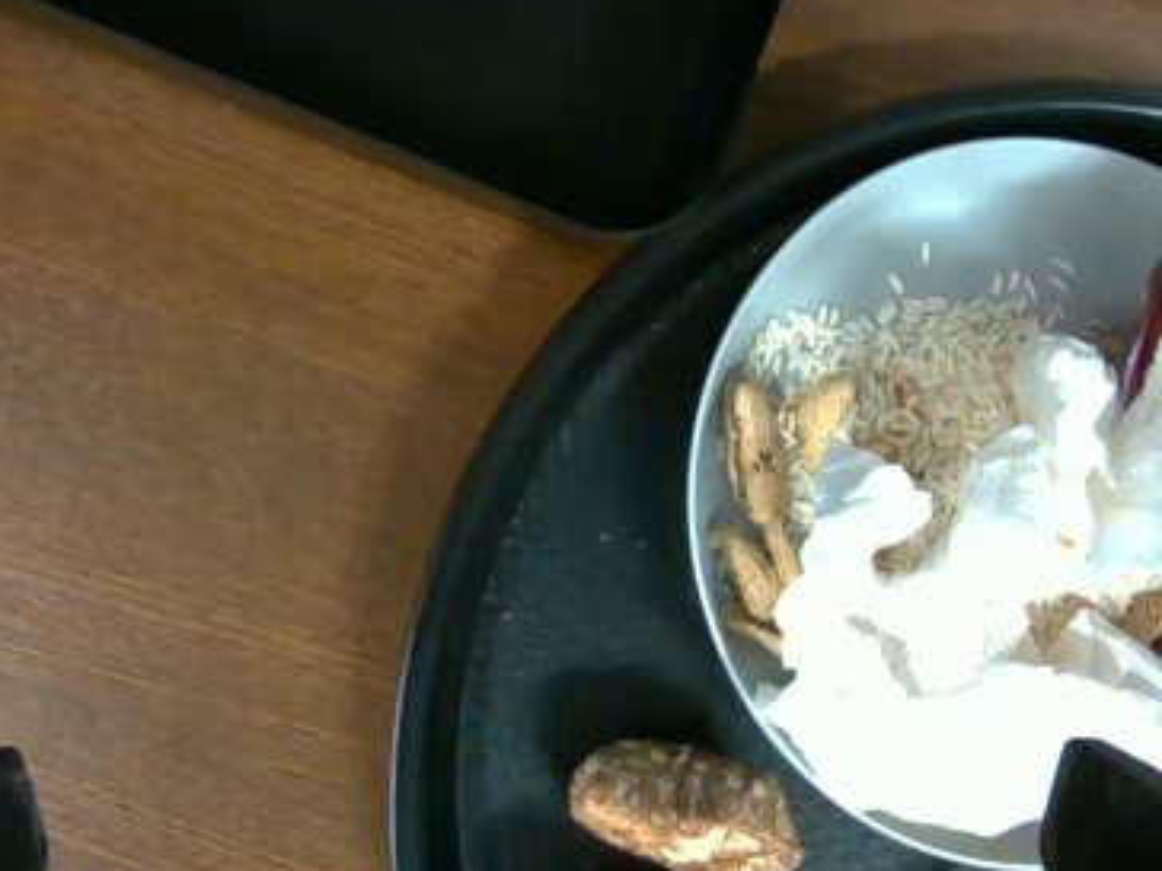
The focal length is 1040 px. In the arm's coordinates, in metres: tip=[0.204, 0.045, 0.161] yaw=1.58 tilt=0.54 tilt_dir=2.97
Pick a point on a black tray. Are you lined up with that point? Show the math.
Black tray: at (560, 652)
Where the gripper would land: (473, 625)
Offset right in the picture ≈ 0.023 m
Offset up in the picture ≈ -0.008 m
Picture right, in the arm's axes = (cos(yaw), sin(yaw)) = (cos(1.58), sin(1.58)) = (-0.009, 1.000)
Picture up, in the arm's axes = (-sin(yaw), cos(yaw)) = (-1.000, -0.009)
Move = offset right × picture right + offset up × picture up = 0.023 × (-0.009, 1.000) + (-0.008) × (-1.000, -0.009) = (0.008, 0.023) m
New position = tip + move = (0.204, 0.045) + (0.008, 0.023) = (0.212, 0.068) m
Length of the move = √(0.008² + 0.023²) = 0.024 m
Lined up (within 0.02 m)? 0.024 ≥ 0.02, so no
